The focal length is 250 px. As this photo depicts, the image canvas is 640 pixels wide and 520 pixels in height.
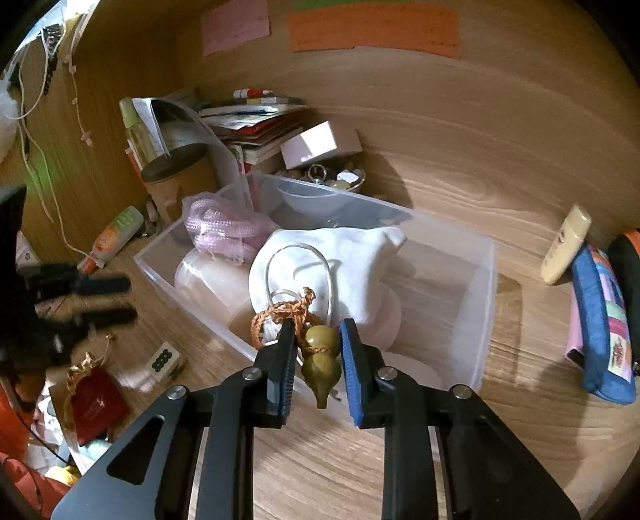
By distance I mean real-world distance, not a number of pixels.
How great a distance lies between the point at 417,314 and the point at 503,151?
0.672 feet

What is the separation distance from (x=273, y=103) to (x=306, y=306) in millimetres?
249

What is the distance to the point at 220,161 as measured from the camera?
26.6cm

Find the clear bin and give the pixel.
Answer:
(485, 320)

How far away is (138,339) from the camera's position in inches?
7.90

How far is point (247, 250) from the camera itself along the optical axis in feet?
0.578

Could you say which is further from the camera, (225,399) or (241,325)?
(241,325)

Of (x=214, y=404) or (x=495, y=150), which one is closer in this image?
(x=214, y=404)

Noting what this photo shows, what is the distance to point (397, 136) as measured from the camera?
0.830 feet

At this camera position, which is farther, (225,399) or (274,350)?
(274,350)

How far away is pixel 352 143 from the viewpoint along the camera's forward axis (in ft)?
0.860

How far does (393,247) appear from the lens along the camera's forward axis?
0.509 ft

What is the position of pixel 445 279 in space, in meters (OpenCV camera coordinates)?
(0.123, 0.012, 0.214)

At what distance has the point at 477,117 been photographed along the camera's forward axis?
185mm

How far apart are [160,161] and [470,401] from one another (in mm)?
348

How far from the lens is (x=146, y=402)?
154 millimetres

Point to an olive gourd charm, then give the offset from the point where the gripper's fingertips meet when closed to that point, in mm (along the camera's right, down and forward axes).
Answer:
[320,355], offset (0, 2, -27)

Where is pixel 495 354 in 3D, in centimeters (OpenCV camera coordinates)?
(15.6, 7.7, 16.3)
